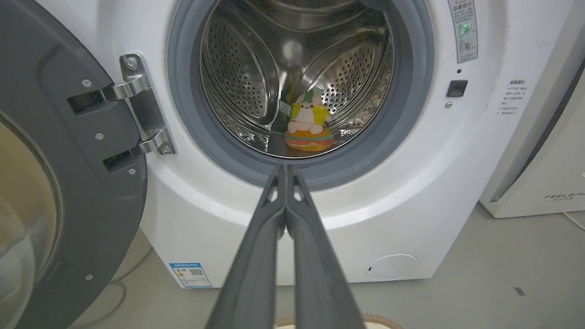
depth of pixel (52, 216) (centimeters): 23.6
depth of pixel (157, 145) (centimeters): 31.2
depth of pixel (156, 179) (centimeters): 35.0
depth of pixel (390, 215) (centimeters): 39.4
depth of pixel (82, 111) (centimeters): 23.2
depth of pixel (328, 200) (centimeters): 40.2
